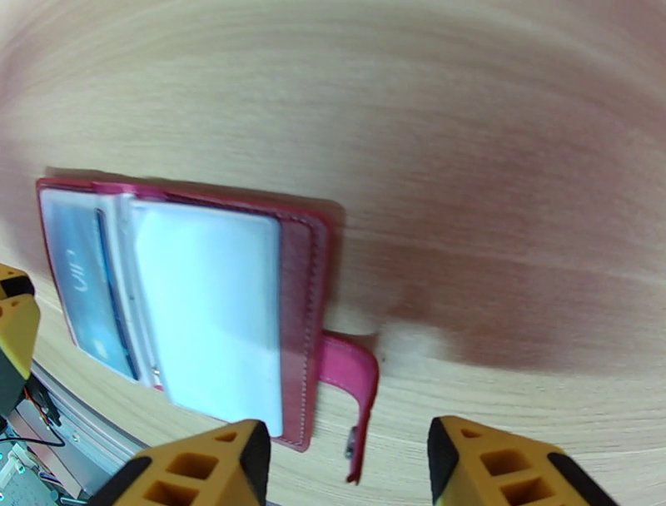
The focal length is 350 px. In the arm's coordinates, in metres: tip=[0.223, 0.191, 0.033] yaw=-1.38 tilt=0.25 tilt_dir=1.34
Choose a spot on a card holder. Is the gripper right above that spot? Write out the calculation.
Card holder: at (313, 355)
Going straight down, the gripper lands at: (369, 376)
Gap right in the picture ≈ -0.019 m
Gap up in the picture ≈ 0.007 m
Picture right, in the arm's axes = (cos(yaw), sin(yaw)) = (cos(-1.38), sin(-1.38)) = (0.190, -0.982)
Picture up, in the arm's axes = (-sin(yaw), cos(yaw)) = (0.982, 0.190)
Move = gap right * picture right + gap up * picture up = -0.019 * (0.190, -0.982) + 0.007 * (0.982, 0.190) = (0.003, 0.020) m
Target = tip + move = (0.223, 0.191) + (0.003, 0.020) = (0.226, 0.211) m
Length of the move = sqrt(0.003^2 + 0.020^2) = 0.02022 m
Lined up (within 0.02 m)? 0.02022 >= 0.02, so no
